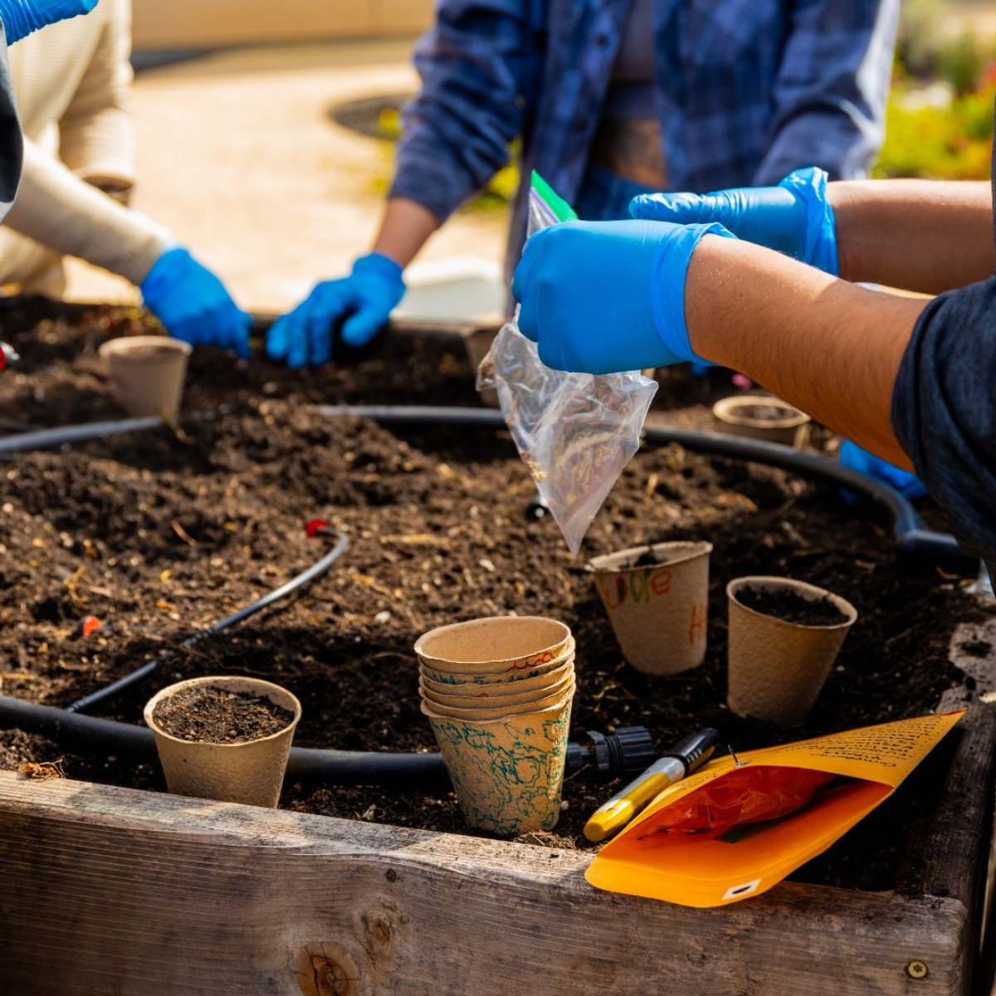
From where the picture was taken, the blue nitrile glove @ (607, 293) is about 81.1 centimeters away.
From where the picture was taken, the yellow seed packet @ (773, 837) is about 73.7 centimeters away.
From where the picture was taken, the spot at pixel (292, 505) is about 115.6 centimeters away.
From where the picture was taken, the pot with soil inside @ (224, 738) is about 79.6 centimeters away.
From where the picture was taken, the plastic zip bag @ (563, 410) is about 94.0 centimeters away.
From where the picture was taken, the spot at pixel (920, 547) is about 101.9 centimeters away.
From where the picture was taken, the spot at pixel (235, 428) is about 124.7 centimeters away.
